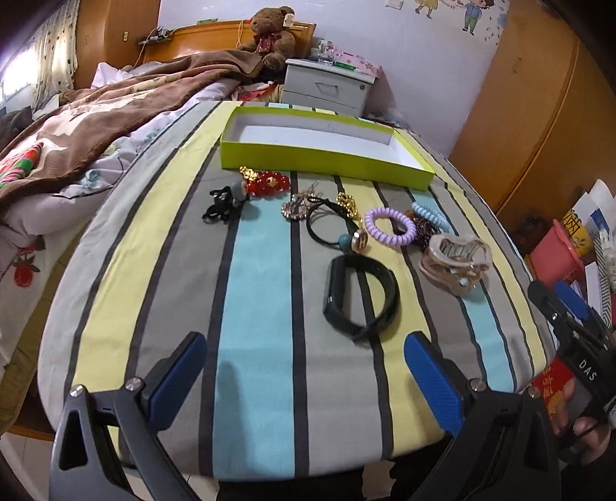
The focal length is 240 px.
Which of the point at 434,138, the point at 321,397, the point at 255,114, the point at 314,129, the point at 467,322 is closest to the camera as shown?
the point at 321,397

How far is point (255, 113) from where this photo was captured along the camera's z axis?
31.6cm

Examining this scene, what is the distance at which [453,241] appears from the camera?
0.19 metres

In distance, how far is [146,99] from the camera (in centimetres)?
58.2

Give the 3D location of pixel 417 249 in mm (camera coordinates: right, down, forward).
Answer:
(114, -16, 220)

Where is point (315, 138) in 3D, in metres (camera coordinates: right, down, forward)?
(0.017, -0.193, 0.327)

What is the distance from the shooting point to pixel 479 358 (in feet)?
0.50

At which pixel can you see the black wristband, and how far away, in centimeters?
(360, 297), 17.2 centimeters

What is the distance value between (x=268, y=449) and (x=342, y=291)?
11.0 cm

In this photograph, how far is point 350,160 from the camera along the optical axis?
25.2cm

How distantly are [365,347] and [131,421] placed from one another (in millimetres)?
138

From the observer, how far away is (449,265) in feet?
0.57

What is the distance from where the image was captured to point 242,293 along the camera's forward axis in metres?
0.15

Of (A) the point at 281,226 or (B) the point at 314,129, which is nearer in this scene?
(A) the point at 281,226

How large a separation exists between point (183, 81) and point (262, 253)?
97.4cm

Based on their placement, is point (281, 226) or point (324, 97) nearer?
point (281, 226)

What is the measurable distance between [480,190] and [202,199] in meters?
1.08

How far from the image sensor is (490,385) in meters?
0.14
